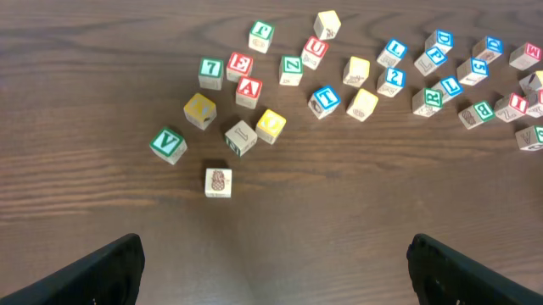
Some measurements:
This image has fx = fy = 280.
Query: The cube at pixel (272, 122): how far in front of the fingers, along the direction the hand points (centimetres)? Number only.
Result: 27.0
Query: How far do the fingertips need to slide left or right to match up with the plain wooden block at pixel (217, 174) (centimetres)?
Result: 6.6 left
Query: How far should the end effector advance along its axis to be level with the plain wooden block at pixel (217, 174) (centimetres)? Number only.
Result: 21.1
